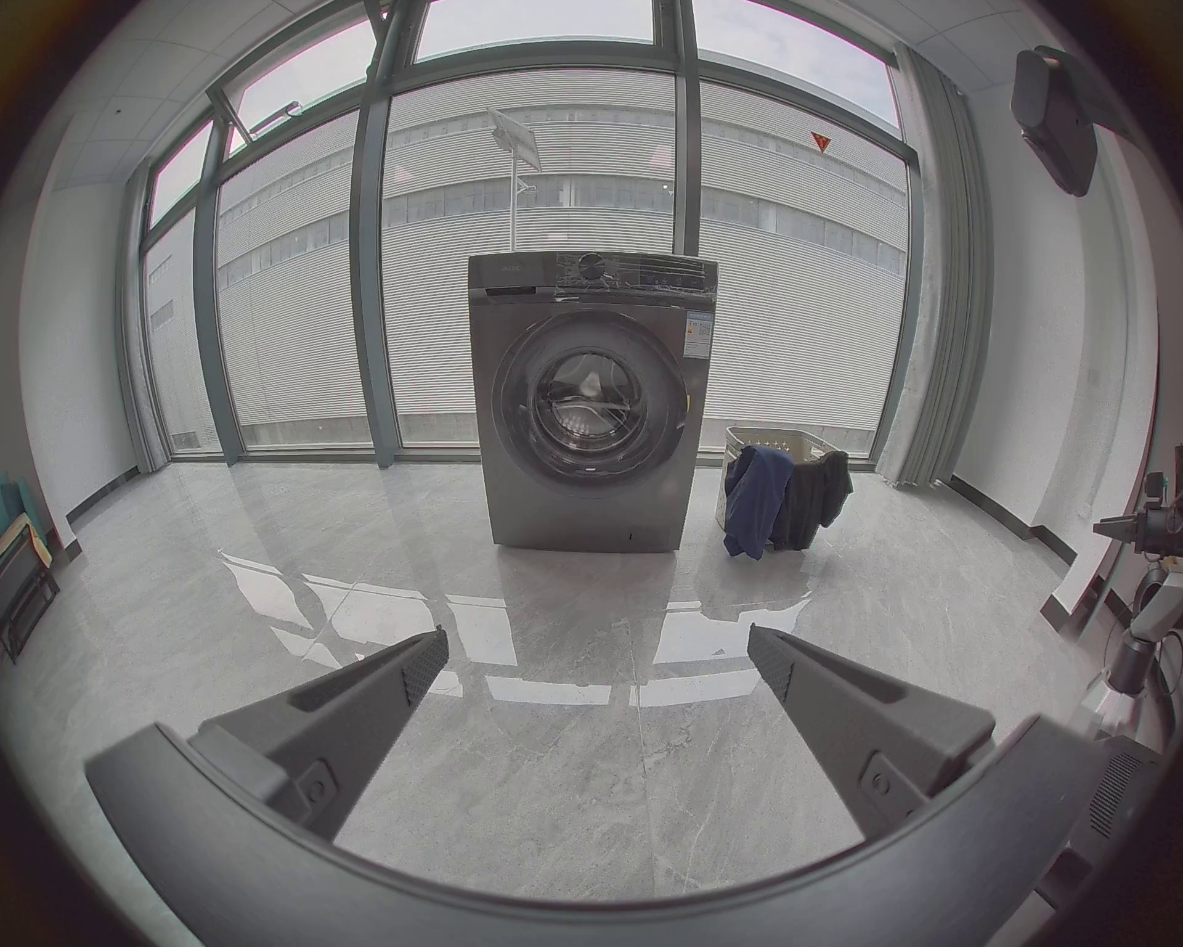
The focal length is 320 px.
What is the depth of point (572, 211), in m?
1.161
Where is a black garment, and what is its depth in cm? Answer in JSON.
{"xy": [819, 488], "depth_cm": 88.6}
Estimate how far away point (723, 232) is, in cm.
120.5
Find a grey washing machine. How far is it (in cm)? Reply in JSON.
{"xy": [589, 346], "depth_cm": 72.4}
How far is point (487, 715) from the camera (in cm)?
51.9
